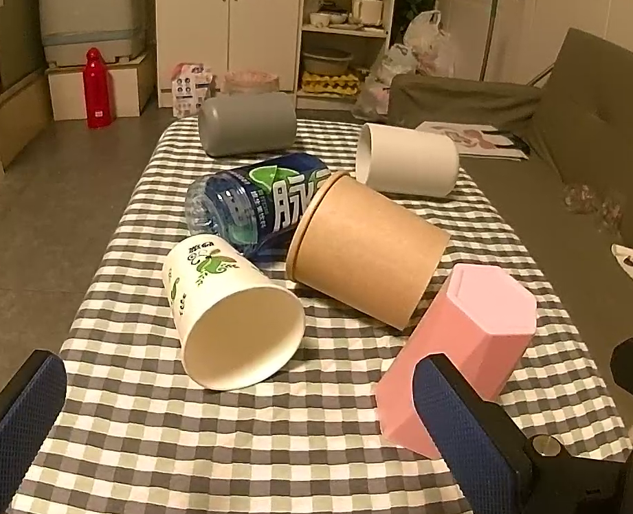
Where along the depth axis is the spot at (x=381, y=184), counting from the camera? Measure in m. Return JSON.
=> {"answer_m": 0.423}
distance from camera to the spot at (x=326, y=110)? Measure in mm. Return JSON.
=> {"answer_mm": 2105}
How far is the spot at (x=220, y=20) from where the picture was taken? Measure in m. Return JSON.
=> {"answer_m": 1.730}
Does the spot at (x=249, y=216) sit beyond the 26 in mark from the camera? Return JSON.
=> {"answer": false}
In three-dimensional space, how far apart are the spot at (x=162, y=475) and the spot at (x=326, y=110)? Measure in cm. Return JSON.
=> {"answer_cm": 211.2}
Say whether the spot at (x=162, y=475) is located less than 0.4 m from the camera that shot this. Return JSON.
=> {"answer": true}
